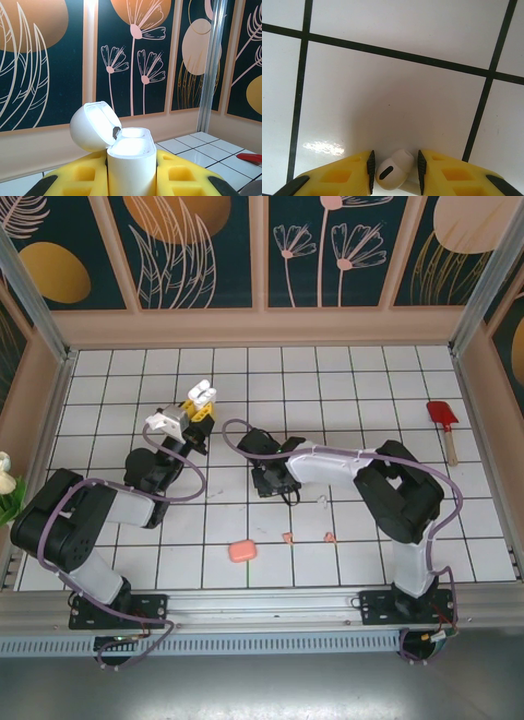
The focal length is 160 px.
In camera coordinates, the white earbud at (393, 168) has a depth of 8.7 centimetres.
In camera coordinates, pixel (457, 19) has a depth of 8.1 centimetres.
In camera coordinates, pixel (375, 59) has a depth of 8.5 centimetres.
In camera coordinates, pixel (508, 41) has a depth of 8.2 centimetres.
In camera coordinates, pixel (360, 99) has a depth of 8.9 centimetres.
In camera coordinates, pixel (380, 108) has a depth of 9.0 centimetres.
